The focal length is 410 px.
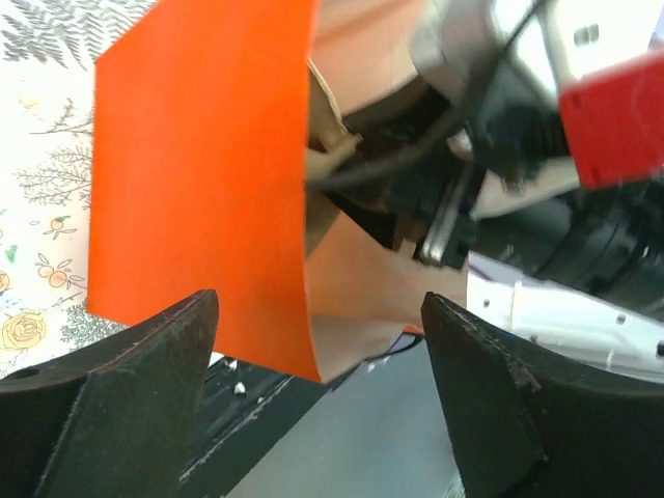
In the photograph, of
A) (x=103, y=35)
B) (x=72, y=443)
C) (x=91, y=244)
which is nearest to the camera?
(x=72, y=443)

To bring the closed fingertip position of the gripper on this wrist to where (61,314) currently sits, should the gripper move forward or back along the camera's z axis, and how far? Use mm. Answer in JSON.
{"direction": "forward", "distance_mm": 164}

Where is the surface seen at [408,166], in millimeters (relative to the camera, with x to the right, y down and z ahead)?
(28, -28, 134)

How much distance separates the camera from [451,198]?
0.135 metres

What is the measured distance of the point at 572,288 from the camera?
164 mm

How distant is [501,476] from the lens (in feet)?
0.270

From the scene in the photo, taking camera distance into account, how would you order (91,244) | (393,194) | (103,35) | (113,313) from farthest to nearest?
1. (103,35)
2. (91,244)
3. (113,313)
4. (393,194)

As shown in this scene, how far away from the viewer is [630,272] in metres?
0.146

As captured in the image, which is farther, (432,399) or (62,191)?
(432,399)

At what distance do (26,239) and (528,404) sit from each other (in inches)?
13.52

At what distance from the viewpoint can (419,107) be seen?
15.9 cm

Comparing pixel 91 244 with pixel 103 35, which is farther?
pixel 103 35

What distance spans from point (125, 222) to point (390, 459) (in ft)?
1.804

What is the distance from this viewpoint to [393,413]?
635mm

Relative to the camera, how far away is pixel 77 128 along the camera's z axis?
32.2cm

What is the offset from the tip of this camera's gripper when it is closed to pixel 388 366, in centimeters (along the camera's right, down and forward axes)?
(10.1, 15.8, 47.8)

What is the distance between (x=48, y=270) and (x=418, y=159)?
301 millimetres

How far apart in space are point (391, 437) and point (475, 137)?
2.062 feet

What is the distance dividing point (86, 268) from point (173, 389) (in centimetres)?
26.9

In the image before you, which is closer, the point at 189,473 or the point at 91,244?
the point at 91,244

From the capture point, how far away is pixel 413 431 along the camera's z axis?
0.676 meters

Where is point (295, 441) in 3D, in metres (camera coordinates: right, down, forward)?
(-0.034, 0.227, 0.487)

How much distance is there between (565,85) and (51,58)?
0.365m

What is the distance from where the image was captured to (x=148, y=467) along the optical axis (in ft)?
0.298

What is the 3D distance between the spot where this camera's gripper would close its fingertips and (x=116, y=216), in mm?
192

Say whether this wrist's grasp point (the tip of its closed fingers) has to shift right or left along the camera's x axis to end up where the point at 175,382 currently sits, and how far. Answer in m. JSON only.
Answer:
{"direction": "left", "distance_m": 0.037}

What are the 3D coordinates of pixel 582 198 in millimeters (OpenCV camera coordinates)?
(92, -19, 144)
